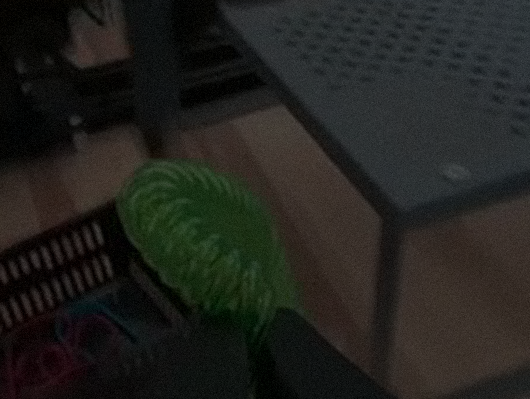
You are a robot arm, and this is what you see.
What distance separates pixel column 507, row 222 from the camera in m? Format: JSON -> {"answer_m": 0.511}
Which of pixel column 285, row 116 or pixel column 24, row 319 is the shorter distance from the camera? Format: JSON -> {"answer": "pixel column 24, row 319"}
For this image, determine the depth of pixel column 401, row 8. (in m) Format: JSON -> {"answer_m": 0.411}
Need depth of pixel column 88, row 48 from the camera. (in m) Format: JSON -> {"answer_m": 0.691}
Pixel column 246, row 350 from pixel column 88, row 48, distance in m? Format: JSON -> {"answer_m": 0.642}
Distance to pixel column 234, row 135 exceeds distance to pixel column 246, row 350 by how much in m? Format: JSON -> {"answer_m": 0.511}
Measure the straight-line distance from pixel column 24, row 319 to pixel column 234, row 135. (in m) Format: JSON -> {"answer_m": 0.231}
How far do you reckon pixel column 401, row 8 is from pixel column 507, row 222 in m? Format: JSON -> {"answer_m": 0.174}
